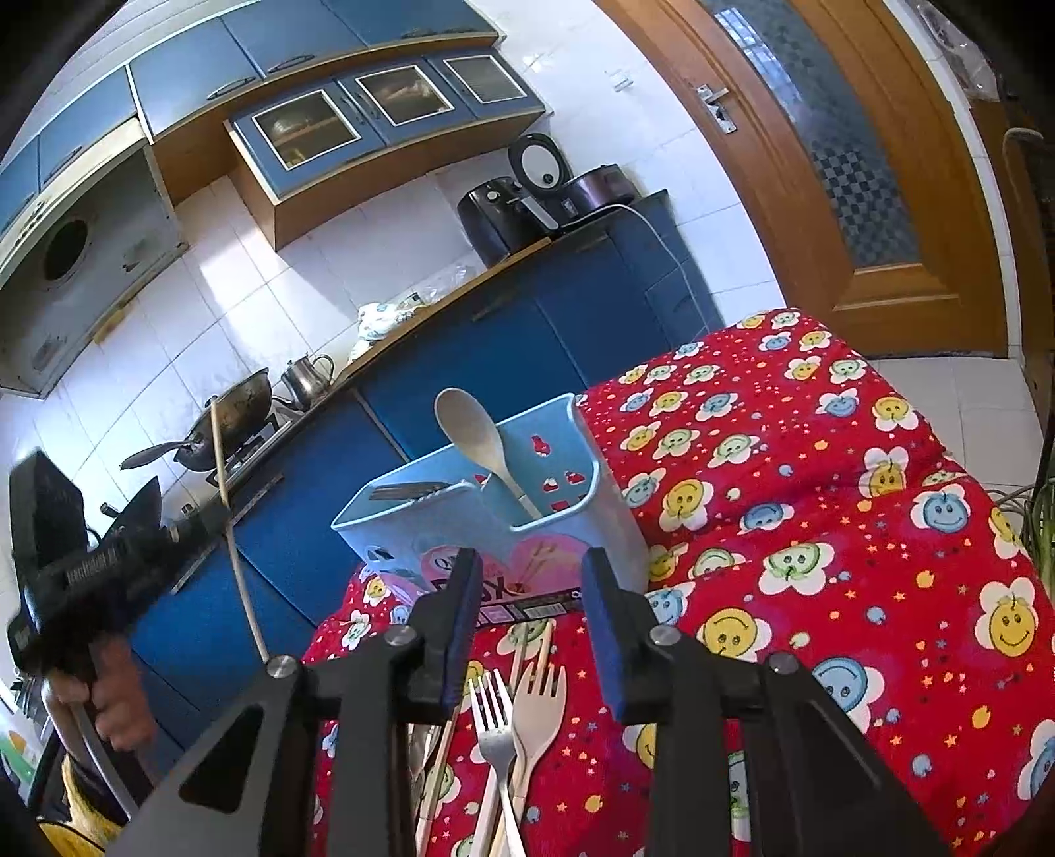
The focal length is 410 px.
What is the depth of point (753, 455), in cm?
23.9
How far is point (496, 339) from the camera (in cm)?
88.0
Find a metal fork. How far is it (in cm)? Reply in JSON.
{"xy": [496, 739], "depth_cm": 17.1}
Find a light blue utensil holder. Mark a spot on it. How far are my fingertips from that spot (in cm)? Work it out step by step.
Where the fingertips would meet: pixel (532, 569), depth ≈ 12.9 cm
Light blue utensil holder: pixel (404, 540), depth ≈ 23.6 cm
Ahead = object depth − fingertip depth = 23.6 − 12.9 = 10.7 cm
Right of the fingertips ≈ -7.7 cm
Down from the fingertips ≈ 1.4 cm
Distance = √(ahead² + right² + down²) = √(10.7² + (-7.7)² + 1.4²) = 13.3 cm
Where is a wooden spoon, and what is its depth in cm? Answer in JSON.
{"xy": [463, 418], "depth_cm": 24.6}
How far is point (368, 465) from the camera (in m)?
0.746
